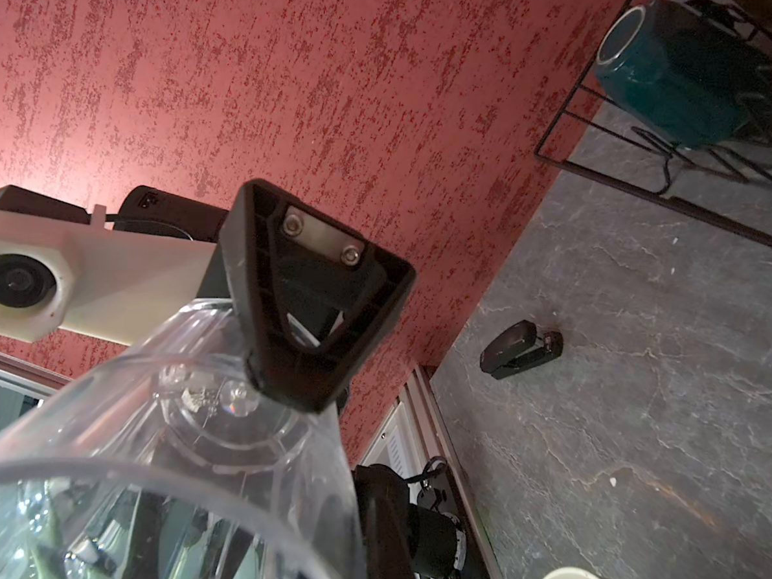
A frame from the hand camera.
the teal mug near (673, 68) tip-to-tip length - 0.130 m
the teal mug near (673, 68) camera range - 0.341 m
